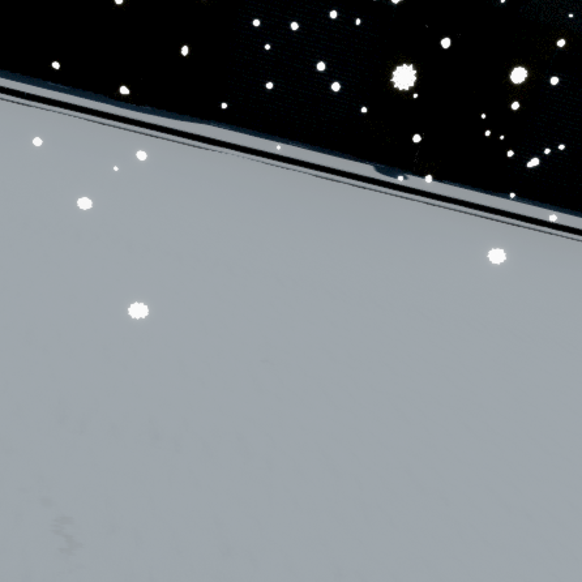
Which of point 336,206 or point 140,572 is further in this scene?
point 336,206

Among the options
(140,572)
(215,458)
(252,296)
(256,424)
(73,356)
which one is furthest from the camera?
(252,296)

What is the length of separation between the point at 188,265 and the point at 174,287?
59 cm

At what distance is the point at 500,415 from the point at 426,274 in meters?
3.07

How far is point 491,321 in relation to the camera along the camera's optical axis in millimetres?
5642

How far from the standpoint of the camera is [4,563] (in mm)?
2185

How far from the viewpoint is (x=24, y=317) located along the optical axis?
376cm

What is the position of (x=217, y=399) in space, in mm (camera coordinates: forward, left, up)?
(3381, 574, -851)

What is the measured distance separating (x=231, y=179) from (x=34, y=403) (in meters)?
6.85

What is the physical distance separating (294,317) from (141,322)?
158 centimetres

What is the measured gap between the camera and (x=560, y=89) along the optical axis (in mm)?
12478

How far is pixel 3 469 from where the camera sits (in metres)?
2.58

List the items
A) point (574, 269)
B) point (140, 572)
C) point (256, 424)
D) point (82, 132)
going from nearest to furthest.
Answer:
point (140, 572)
point (256, 424)
point (574, 269)
point (82, 132)

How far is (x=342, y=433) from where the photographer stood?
11.0ft

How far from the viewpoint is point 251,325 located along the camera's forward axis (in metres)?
4.36

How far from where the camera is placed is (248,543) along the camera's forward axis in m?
2.48

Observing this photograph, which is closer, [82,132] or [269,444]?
[269,444]

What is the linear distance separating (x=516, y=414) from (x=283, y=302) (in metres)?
2.66

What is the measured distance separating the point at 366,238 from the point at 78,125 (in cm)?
768

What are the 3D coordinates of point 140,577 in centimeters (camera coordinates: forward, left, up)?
(224, 76, -144)

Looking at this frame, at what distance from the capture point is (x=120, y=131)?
10.7 metres

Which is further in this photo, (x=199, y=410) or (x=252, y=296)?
(x=252, y=296)

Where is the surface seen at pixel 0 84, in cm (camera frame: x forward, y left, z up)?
(1110, 763, 547)
